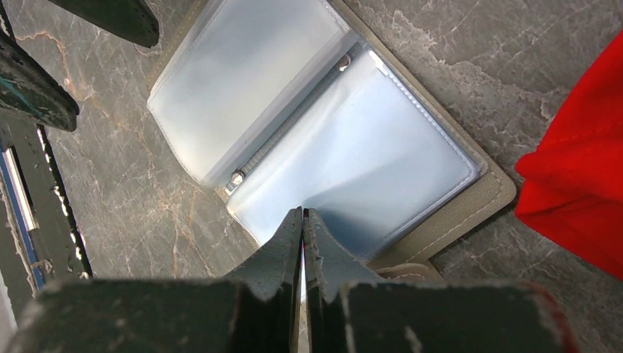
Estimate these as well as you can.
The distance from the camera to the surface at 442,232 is 0.13 meters.
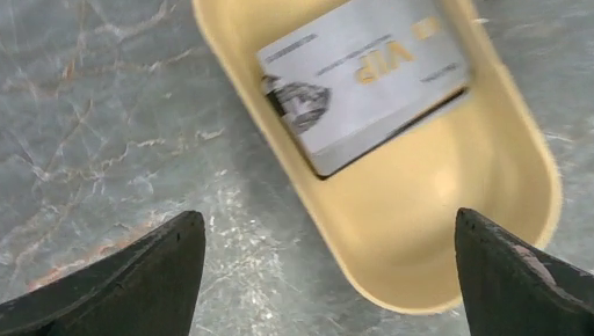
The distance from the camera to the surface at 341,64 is 0.23 meters.
